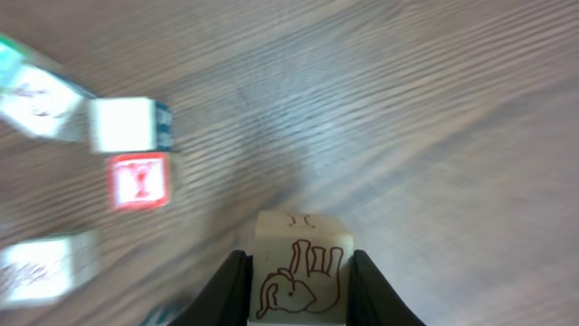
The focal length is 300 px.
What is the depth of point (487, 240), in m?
0.216
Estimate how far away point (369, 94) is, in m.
0.215
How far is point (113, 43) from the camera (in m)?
0.211
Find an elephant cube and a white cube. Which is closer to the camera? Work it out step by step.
Elephant cube: at (304, 241), depth ≈ 8.3 cm
White cube: at (131, 120), depth ≈ 17.9 cm
Depths: 8.3 < 17.9
Closer to the camera: elephant cube
